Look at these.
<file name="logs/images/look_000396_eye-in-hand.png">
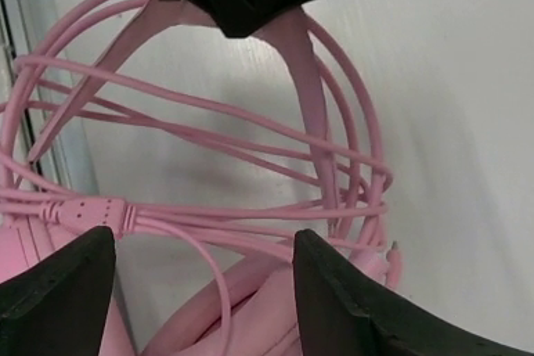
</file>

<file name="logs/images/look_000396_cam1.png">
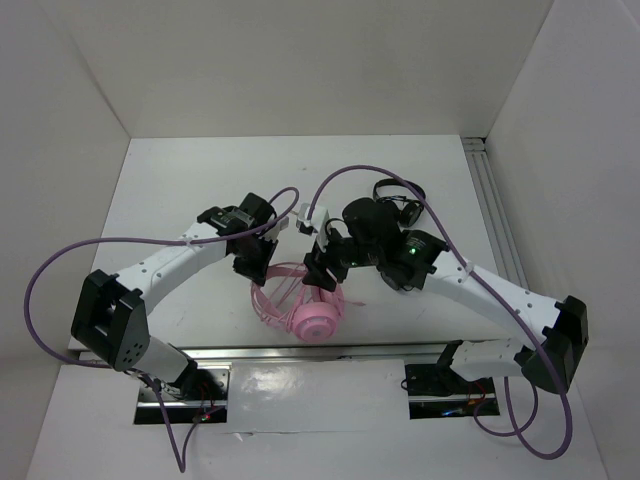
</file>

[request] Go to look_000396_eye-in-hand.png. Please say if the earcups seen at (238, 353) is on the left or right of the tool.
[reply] right
